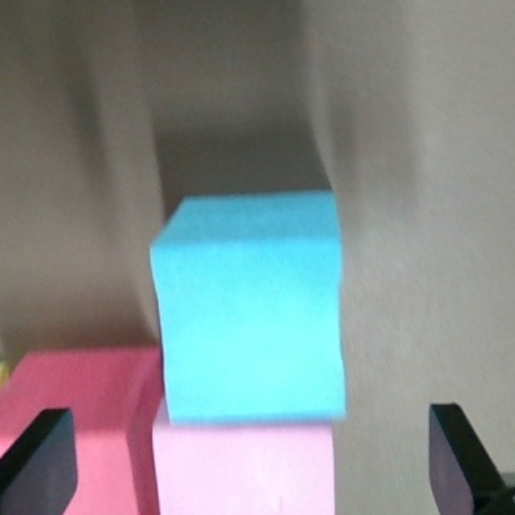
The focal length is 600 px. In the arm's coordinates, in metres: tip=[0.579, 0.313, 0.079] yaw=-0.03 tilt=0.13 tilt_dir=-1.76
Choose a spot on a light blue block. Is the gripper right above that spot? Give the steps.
Light blue block: at (246, 268)
Where the gripper would land: (259, 366)
Gap right in the picture ≈ -0.003 m
Gap up in the picture ≈ 0.033 m
Picture right, in the arm's axes = (cos(yaw), sin(yaw)) = (cos(-0.03), sin(-0.03)) = (1.000, -0.030)
Picture up, in the arm's axes = (-sin(yaw), cos(yaw)) = (0.030, 1.000)
Move = gap right · picture right + gap up · picture up = -0.003 · (1.000, -0.030) + 0.033 · (0.030, 1.000) = (-0.002, 0.033) m
Target = tip + move = (0.579, 0.313) + (-0.002, 0.033) = (0.577, 0.346) m
Distance to move = √((-0.002)² + 0.033²) = 0.033 m
Lined up (within 0.02 m)? 0.033 ≥ 0.02, so no
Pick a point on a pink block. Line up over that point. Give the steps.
Pink block: at (246, 490)
Where the gripper would land: (259, 366)
Gap right in the picture ≈ -0.006 m
Gap up in the picture ≈ -0.045 m
Picture right, in the arm's axes = (cos(yaw), sin(yaw)) = (cos(-0.03), sin(-0.03)) = (1.000, -0.030)
Picture up, in the arm's axes = (-sin(yaw), cos(yaw)) = (0.030, 1.000)
Move = gap right · picture right + gap up · picture up = -0.006 · (1.000, -0.030) + (-0.045) · (0.030, 1.000) = (-0.007, -0.045) m
Target = tip + move = (0.579, 0.313) + (-0.007, -0.045) = (0.572, 0.268) m
Distance to move = √((-0.007)² + (-0.045)²) = 0.046 m
Lined up to begin with (within 0.02 m)? 0.046 ≥ 0.02, so no
